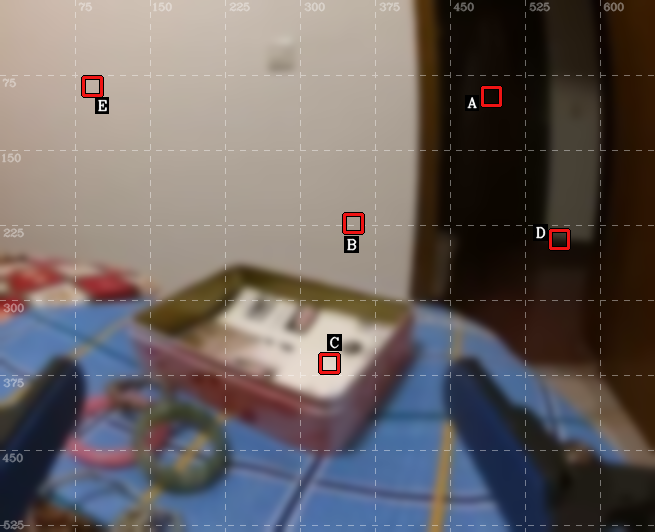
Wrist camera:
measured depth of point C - 0.36 m
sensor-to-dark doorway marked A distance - 2.64 m
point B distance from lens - 1.42 m
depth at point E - 1.38 m
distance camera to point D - 2.89 m
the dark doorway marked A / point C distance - 2.83 m
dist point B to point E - 1.13 m
